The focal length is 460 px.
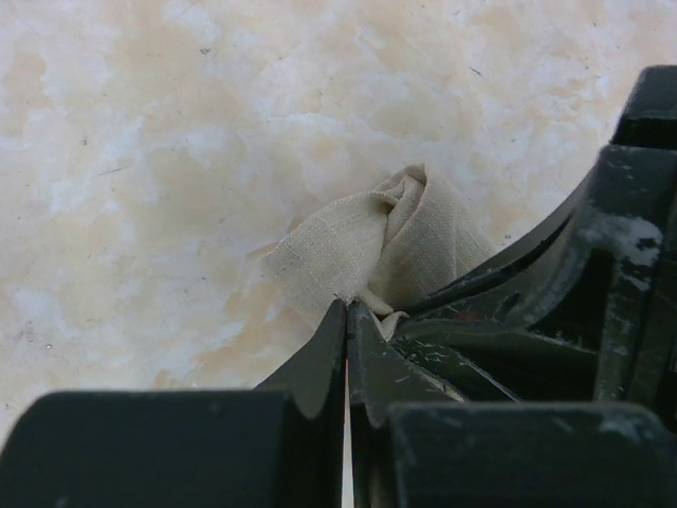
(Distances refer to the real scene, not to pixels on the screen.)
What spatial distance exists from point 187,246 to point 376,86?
113 millimetres

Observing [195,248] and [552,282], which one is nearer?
[552,282]

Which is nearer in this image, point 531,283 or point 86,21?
point 531,283

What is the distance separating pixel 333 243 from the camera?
0.502 feet

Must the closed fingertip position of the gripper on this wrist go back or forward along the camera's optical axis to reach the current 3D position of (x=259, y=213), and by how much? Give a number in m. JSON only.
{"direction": "forward", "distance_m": 0.043}

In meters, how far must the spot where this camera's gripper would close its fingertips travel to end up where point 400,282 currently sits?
0.027

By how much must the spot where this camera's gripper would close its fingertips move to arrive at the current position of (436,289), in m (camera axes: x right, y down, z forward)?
(0.033, -0.006, 0.021)

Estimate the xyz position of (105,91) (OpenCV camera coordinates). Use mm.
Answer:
(-96, -67, 190)

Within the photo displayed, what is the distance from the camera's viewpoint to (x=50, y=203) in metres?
0.178

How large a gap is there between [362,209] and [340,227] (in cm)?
1.2

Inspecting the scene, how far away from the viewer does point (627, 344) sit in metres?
0.075

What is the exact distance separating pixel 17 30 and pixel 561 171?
250mm

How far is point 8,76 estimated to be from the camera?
0.603 ft

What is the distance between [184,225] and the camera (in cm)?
18.6

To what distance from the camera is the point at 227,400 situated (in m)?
0.034

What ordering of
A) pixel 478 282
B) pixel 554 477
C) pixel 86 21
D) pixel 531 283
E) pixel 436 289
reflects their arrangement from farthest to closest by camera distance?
pixel 86 21, pixel 436 289, pixel 478 282, pixel 531 283, pixel 554 477

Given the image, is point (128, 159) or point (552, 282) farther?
point (128, 159)

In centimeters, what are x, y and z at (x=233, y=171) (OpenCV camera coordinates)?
(-4.4, -3.5, 19.4)

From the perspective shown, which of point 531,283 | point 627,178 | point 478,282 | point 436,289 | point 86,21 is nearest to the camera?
point 627,178

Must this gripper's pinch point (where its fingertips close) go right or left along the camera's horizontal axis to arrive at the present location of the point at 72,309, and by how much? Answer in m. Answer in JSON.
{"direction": "left", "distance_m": 0.103}

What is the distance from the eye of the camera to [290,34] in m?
0.210

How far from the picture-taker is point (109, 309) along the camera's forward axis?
0.175 m

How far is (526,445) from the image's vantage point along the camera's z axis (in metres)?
0.031

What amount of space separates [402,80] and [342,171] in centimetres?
5.6

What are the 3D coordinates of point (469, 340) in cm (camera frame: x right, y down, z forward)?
(3.5, 2.3, 12.3)

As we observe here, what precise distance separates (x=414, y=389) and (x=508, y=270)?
59 mm

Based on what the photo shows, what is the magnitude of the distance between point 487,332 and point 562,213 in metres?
0.035
